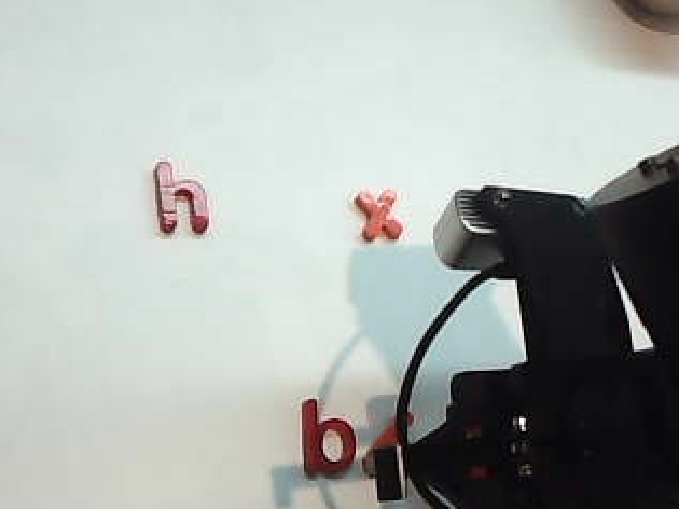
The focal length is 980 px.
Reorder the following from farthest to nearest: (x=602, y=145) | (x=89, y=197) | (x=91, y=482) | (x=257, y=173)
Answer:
1. (x=602, y=145)
2. (x=257, y=173)
3. (x=89, y=197)
4. (x=91, y=482)

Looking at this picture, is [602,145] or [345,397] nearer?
[345,397]

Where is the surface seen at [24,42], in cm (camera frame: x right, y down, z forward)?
(-13.5, -9.1, 44.8)

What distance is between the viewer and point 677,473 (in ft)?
0.950

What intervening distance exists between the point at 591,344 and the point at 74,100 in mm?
250

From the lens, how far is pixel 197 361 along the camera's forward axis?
0.422 metres

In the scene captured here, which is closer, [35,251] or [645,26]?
[35,251]

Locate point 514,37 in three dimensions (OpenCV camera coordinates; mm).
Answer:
(96, -119, 543)

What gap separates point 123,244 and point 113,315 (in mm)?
32

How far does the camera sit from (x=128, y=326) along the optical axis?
41.8cm

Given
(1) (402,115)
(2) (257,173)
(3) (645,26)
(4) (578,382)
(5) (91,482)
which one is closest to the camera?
(4) (578,382)

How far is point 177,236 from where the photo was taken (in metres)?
0.439

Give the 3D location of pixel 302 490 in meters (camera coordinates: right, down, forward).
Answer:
(-0.016, 0.101, 0.417)

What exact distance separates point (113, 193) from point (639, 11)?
333 mm

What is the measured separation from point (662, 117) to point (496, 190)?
0.241 m

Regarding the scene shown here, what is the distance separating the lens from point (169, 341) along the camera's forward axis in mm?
421

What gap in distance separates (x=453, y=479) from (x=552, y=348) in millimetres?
61

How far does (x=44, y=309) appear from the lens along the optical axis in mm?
410

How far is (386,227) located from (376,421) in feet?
0.310

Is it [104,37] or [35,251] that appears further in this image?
[104,37]

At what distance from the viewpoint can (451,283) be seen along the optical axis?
0.476m

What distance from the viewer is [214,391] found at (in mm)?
420

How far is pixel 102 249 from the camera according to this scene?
42.7cm
